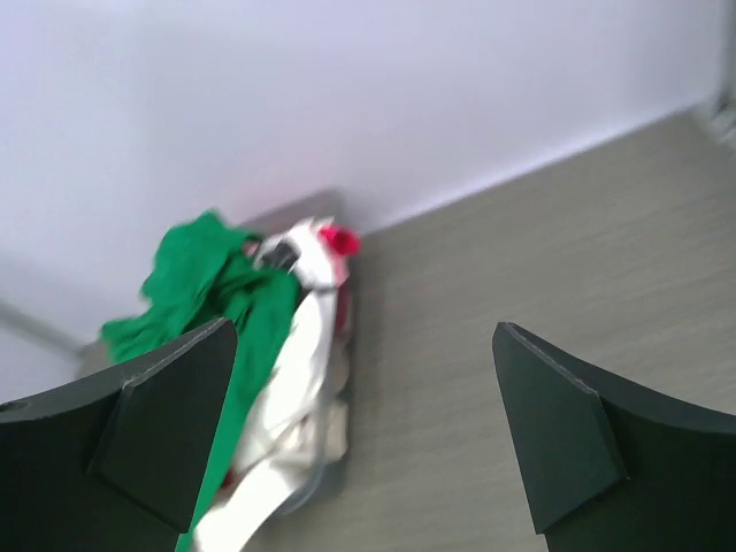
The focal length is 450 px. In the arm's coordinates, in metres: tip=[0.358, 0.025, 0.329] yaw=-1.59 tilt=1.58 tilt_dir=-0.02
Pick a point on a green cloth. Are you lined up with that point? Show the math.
Green cloth: at (202, 281)
Where the gripper would land, going straight down: (554, 521)
Error right in the image ≈ -0.254 m
Error up in the image ≈ 0.207 m
Image right, in the arm's axes = (cos(yaw), sin(yaw)) = (cos(-1.59), sin(-1.59)) = (-0.019, -1.000)
Image up, in the arm's axes = (-sin(yaw), cos(yaw)) = (1.000, -0.019)
Move = error right · image right + error up · image up = -0.254 · (-0.019, -1.000) + 0.207 · (1.000, -0.019) = (0.212, 0.250) m
New position = tip + move = (0.358, 0.025) + (0.212, 0.250) = (0.570, 0.275) m
Distance to move = √(0.212² + 0.250²) = 0.328 m
Lined up (within 0.02 m)? 0.328 ≥ 0.02, so no
